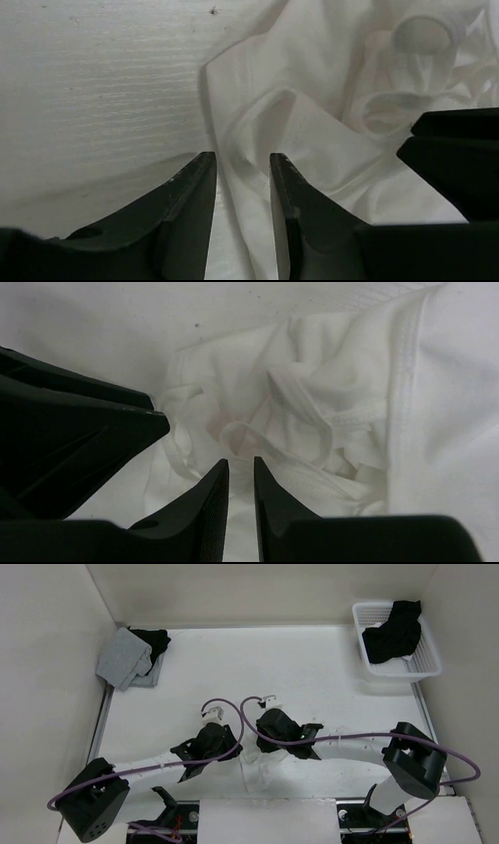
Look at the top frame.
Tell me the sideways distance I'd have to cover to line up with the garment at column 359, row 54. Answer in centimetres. 5.2 to the right
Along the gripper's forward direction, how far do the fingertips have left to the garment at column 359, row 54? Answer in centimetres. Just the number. 4.7
